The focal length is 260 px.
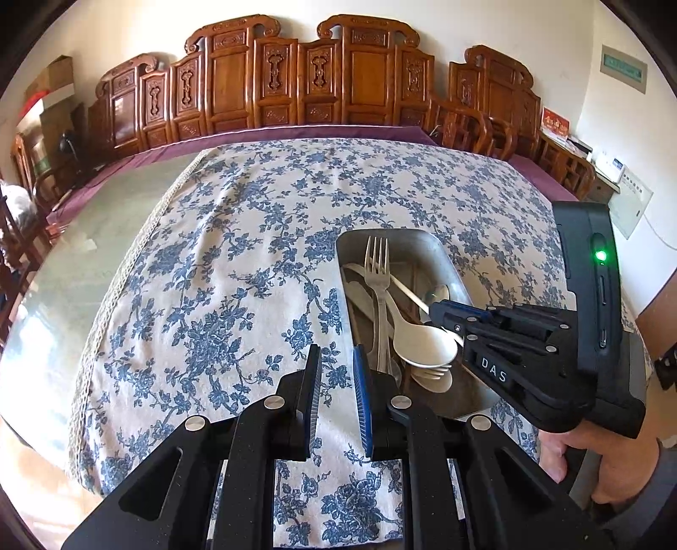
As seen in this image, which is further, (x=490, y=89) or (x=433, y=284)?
(x=490, y=89)

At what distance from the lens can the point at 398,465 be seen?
0.178m

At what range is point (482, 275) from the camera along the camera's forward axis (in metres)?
0.325

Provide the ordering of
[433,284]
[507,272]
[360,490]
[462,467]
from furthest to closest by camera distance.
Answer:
[507,272]
[433,284]
[360,490]
[462,467]

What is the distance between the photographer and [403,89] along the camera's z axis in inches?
40.23

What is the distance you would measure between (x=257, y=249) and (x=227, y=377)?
179 mm

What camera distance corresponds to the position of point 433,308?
8.11 inches

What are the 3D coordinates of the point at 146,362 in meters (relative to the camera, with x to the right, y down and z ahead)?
(-0.208, 0.081, 0.218)

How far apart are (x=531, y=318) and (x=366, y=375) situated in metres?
0.141

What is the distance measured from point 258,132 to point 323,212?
94.6 cm

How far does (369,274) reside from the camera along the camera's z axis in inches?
10.45

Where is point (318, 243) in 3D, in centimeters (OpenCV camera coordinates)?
(-2.6, -6.0, 34.7)

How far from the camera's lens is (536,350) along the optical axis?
0.355 feet

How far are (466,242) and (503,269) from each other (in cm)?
7.3

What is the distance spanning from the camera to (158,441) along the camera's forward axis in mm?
168

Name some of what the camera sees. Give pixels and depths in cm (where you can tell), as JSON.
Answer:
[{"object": "glass-topped table", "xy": [105, 236]}, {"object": "chopstick", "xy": [408, 291], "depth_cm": 27.4}, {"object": "metal tray", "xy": [444, 259], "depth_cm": 27.2}, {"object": "blue floral tablecloth", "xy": [253, 236], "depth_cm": 35.2}, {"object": "steel fork", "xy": [378, 270], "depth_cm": 26.8}]

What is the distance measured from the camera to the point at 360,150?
58.3 centimetres

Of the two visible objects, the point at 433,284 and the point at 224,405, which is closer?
the point at 224,405
